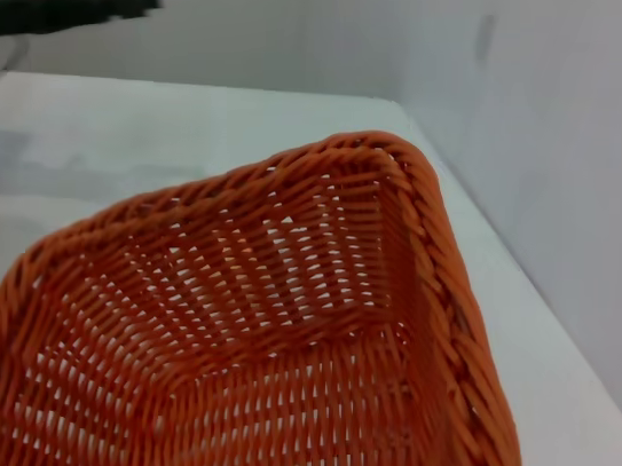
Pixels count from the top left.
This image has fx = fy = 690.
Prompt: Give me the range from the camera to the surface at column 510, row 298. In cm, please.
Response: 55.0 cm.

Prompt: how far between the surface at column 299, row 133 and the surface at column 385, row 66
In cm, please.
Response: 18.2 cm.

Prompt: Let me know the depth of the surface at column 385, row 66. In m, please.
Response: 0.872 m.

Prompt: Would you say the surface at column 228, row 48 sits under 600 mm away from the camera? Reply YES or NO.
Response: NO.

